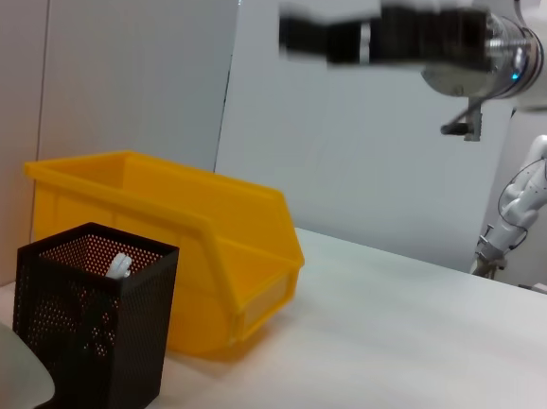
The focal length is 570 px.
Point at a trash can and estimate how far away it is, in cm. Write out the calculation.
Position in the image: (96, 328)
Opposite edges: (14, 311), (168, 322)
Size in pixels = sqrt((168 - 14)**2 + (322 - 311)**2) = 154 px
True size ~ 9.6 cm
Depth = focal length * true size / size in pixels = 570 * 9.6 / 154 = 35.5 cm
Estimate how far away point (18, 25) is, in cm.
47.5
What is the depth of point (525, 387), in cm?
49.9
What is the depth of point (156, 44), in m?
0.669
